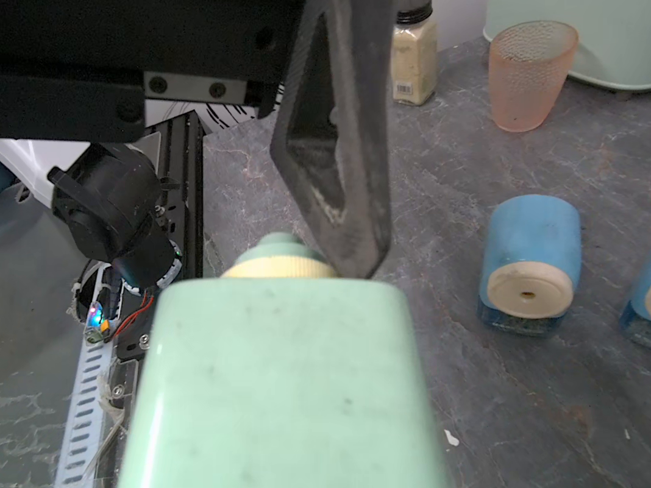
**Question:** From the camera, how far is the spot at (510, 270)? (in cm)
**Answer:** 27.9 centimeters

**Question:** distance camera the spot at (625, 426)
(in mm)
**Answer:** 280 millimeters

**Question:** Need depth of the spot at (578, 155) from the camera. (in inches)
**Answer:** 17.2 inches

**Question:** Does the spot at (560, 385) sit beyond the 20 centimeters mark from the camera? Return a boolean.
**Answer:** True

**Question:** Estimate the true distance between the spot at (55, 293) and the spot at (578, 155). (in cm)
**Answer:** 58.6 centimeters

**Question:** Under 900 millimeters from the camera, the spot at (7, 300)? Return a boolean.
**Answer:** True

